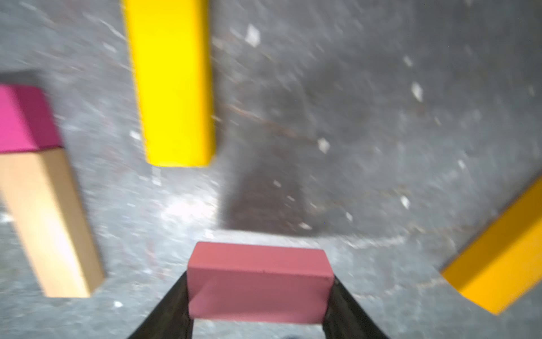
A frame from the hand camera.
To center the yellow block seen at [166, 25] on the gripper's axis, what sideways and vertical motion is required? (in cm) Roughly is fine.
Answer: Left: 4 cm / up: 10 cm
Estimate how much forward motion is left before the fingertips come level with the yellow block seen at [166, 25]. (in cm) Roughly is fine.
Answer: About 3 cm
